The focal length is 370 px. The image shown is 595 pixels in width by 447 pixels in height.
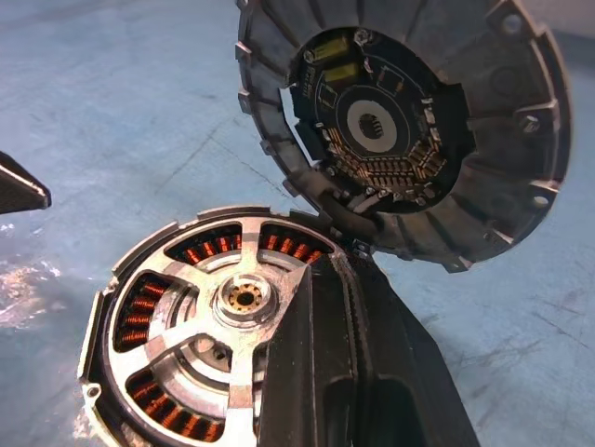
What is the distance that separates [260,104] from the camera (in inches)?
4.21

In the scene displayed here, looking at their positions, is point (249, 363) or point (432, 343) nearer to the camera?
point (432, 343)

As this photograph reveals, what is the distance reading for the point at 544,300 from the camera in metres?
0.176

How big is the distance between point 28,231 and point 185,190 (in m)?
0.081

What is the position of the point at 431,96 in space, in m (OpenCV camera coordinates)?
(0.029, -0.027, 0.076)

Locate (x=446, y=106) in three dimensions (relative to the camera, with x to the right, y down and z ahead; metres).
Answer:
(0.032, -0.024, 0.075)

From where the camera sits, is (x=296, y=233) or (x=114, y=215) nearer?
(x=296, y=233)

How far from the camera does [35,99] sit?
0.285 m

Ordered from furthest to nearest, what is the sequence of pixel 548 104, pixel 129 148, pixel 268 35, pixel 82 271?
pixel 129 148 → pixel 82 271 → pixel 268 35 → pixel 548 104

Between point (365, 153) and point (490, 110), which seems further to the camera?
point (365, 153)

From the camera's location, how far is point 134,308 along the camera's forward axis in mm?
104

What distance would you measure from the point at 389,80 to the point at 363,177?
0.100 ft

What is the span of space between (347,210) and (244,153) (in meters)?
0.144

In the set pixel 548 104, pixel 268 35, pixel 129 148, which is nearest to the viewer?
pixel 548 104

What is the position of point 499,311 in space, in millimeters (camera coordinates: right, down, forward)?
(97, 41, 170)

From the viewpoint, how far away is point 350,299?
0.243ft

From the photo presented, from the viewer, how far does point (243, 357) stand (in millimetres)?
92

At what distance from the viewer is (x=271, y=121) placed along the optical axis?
11.0cm

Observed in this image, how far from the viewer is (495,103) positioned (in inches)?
2.63

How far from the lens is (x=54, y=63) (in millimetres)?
331

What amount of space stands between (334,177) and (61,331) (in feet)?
0.416

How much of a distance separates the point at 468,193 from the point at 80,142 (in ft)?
0.818
